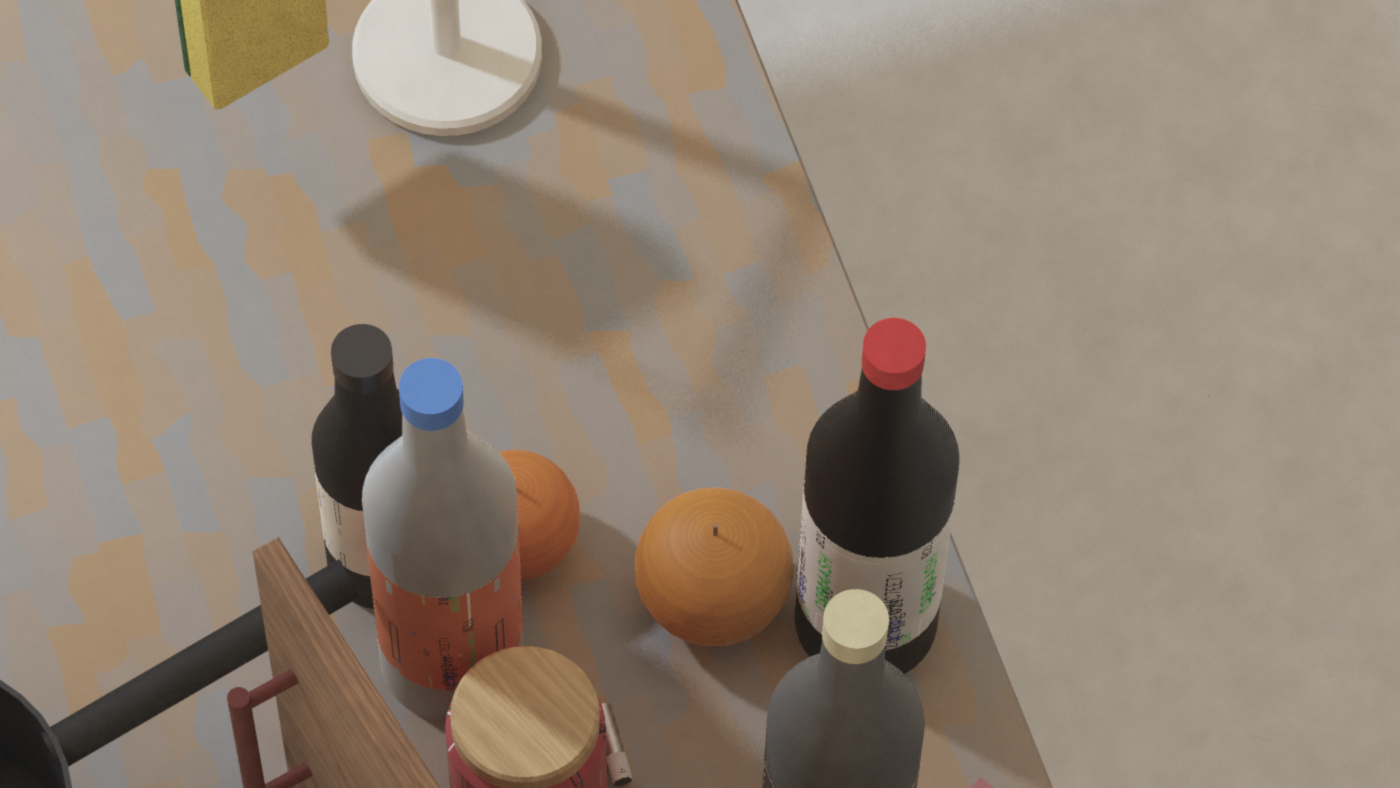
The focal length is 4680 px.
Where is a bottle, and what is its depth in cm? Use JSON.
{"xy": [879, 498], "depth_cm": 228.7}
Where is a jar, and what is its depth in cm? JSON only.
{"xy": [526, 724], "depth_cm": 233.9}
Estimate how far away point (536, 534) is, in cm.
243.9
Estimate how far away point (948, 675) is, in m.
2.464
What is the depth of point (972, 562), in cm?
338.7
